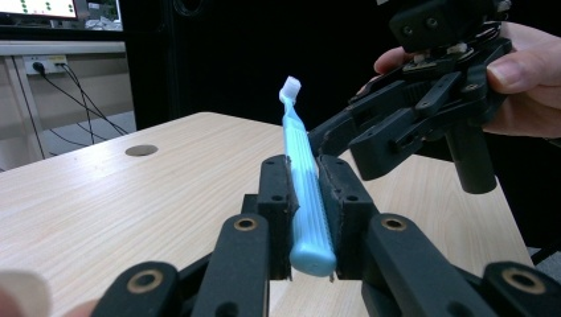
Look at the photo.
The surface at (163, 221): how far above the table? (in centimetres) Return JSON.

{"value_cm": 0.0}

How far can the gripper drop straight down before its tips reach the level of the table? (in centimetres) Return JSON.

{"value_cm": 13.7}

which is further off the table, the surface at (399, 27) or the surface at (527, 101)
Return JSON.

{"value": "surface at (399, 27)"}

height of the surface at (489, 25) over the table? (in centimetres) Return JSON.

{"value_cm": 20.0}

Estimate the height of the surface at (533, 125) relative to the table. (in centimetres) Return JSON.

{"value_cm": 13.6}

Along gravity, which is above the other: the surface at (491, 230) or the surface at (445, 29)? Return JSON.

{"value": "surface at (445, 29)"}

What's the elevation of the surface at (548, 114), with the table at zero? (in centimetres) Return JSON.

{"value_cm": 14.6}

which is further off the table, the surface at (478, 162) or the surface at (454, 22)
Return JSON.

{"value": "surface at (454, 22)"}

